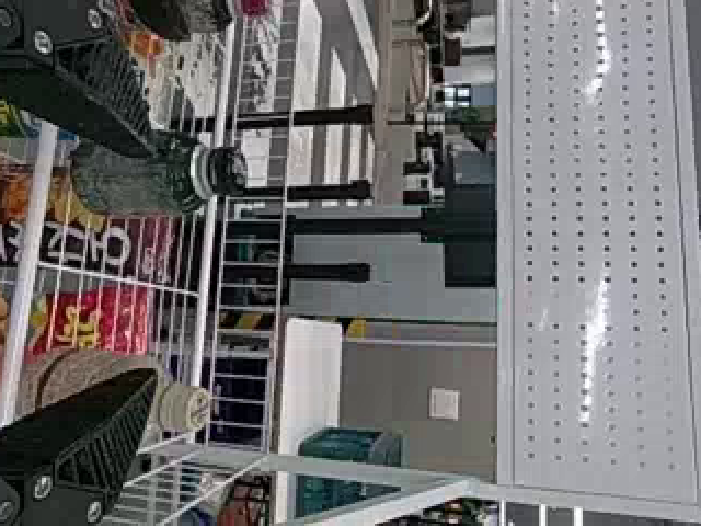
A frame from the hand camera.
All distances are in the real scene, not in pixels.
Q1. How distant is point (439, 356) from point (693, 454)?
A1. Approx. 67.4 in.

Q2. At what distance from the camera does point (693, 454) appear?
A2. Approx. 17.4 in.

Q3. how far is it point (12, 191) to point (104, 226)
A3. Approx. 5.0 in.

